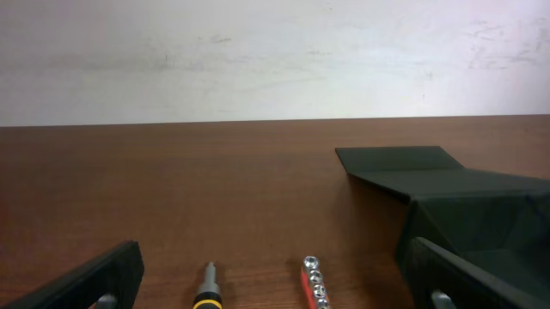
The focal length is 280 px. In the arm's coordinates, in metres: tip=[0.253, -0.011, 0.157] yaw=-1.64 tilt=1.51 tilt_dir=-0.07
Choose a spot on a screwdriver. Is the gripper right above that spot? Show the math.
Screwdriver: at (210, 294)
Going straight down, the gripper lands: below the image
Offset right in the image ≈ -0.052 m
Offset up in the image ≈ 0.084 m
Image right, in the arm's axes = (cos(yaw), sin(yaw)) = (cos(-1.64), sin(-1.64)) = (-0.069, -0.998)
Image up, in the arm's axes = (-sin(yaw), cos(yaw)) = (0.998, -0.069)
Move = offset right · image right + offset up · image up = -0.052 · (-0.069, -0.998) + 0.084 · (0.998, -0.069) = (0.087, 0.046) m
New position = tip + move = (0.253, -0.011) + (0.087, 0.046) = (0.340, 0.035) m
Length of the move = √(0.087² + 0.046²) = 0.098 m
Lined up (within 0.02 m)? 0.098 ≥ 0.02, so no
